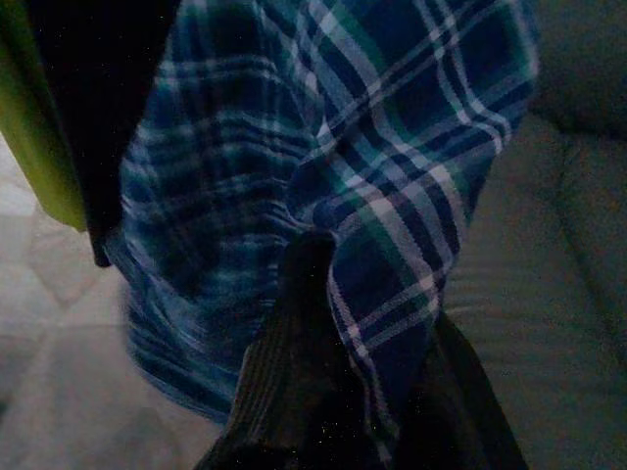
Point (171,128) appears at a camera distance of 10 cm.
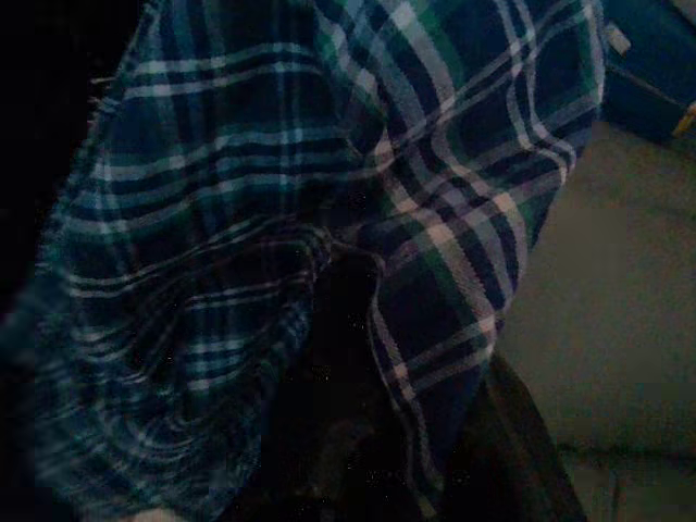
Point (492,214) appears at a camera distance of 6 cm.
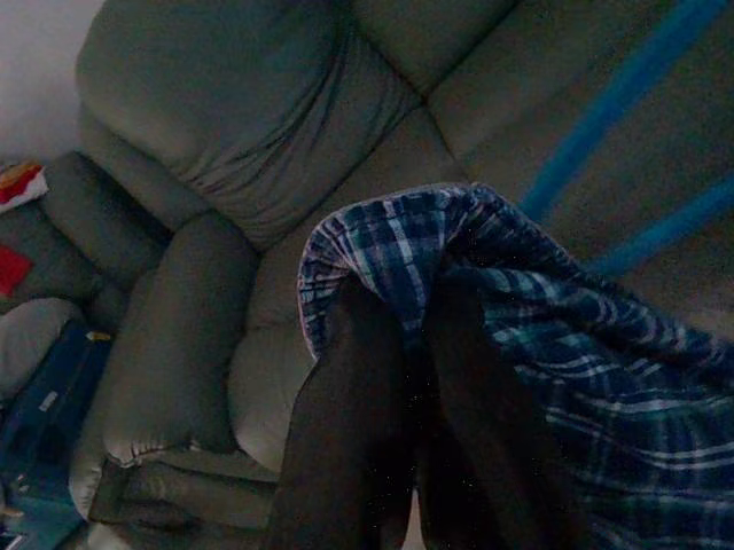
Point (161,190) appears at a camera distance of 103 cm.
